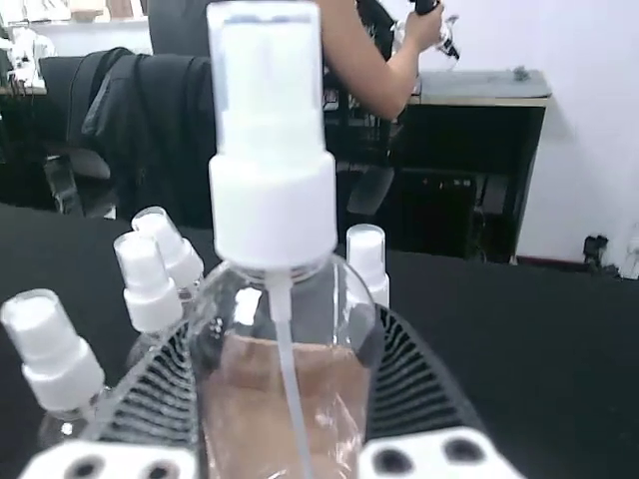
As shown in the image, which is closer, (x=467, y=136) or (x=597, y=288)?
(x=597, y=288)

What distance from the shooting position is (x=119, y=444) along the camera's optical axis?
0.08 metres

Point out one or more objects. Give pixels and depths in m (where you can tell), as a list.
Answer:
- dark cabinet (468,170)
- bottle (286,389): 0.097 m

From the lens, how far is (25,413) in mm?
291

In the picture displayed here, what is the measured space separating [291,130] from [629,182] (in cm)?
173.7

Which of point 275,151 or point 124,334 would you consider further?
point 124,334

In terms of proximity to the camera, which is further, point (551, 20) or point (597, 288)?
point (551, 20)

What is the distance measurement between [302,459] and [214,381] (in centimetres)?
2.8

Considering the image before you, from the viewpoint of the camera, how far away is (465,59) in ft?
4.77

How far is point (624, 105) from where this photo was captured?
137.7 cm

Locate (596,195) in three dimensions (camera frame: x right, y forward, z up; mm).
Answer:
(941, 1518, 129)

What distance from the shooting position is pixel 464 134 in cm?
136.0

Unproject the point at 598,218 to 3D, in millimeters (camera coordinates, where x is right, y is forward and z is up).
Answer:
(972, 1556, 53)

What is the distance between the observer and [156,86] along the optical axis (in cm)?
55.8

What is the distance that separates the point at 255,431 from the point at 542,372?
0.861 ft

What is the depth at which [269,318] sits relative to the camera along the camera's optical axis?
0.09 meters

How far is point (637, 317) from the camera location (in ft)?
1.12

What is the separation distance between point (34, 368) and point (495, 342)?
0.28 metres
